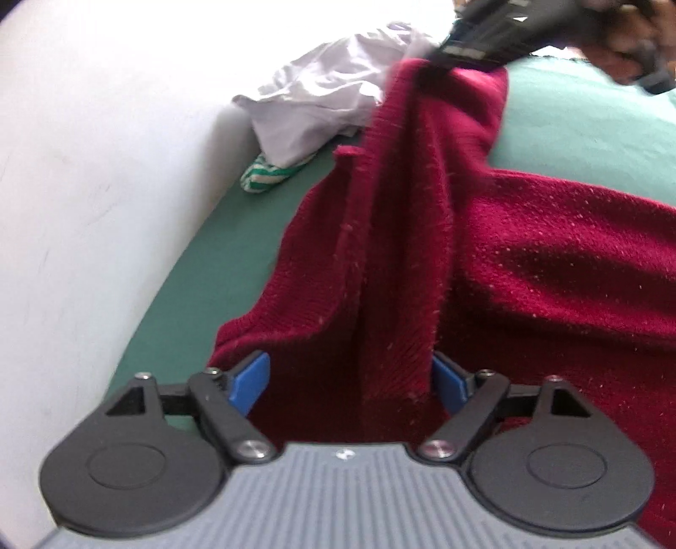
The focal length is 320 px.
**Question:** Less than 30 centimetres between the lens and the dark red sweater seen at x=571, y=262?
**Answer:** yep

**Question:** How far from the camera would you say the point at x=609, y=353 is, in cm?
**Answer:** 13.9 centimetres

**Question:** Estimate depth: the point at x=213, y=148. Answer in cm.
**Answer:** 39.8 centimetres

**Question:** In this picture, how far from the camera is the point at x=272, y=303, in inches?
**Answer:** 10.2 inches

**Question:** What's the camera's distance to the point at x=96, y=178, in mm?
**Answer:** 272 millimetres

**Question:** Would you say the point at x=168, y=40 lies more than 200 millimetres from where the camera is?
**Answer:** yep

